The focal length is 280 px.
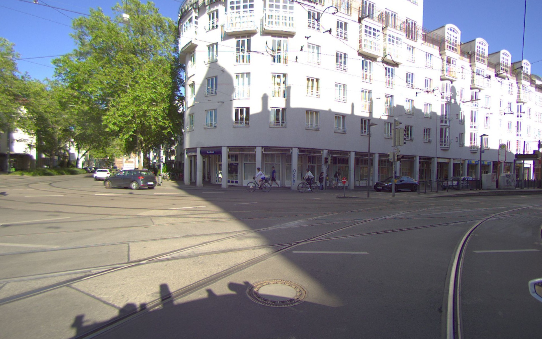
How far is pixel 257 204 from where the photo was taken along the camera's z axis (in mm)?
9865

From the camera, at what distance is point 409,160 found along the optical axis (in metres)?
35.3

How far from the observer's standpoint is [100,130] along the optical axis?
47761mm

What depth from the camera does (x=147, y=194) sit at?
12.4 metres

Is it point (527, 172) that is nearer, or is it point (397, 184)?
point (397, 184)

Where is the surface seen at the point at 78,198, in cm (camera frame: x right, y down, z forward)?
(-701, 92, 1002)

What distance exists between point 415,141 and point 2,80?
50325 millimetres

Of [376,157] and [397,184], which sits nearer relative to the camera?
[397,184]

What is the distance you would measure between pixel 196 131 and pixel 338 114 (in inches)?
516

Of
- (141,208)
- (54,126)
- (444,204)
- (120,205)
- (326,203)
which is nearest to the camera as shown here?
(141,208)

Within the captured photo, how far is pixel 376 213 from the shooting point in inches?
329

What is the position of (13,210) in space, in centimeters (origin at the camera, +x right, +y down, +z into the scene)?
(-618, 89, 662)

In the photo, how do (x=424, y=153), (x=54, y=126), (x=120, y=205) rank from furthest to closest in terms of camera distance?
(x=54, y=126) > (x=424, y=153) > (x=120, y=205)

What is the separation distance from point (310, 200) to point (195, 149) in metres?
16.3

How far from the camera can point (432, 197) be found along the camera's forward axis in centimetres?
1616

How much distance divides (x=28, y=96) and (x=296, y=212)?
165 feet

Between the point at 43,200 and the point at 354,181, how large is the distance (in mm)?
27238

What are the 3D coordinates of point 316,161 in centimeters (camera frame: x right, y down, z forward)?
(449, -97, 2860)

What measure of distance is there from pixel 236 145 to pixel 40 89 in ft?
125

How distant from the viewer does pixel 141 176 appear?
19480mm

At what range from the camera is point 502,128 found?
41.2 metres

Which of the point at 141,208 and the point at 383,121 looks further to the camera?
the point at 383,121

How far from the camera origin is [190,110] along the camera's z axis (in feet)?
85.7
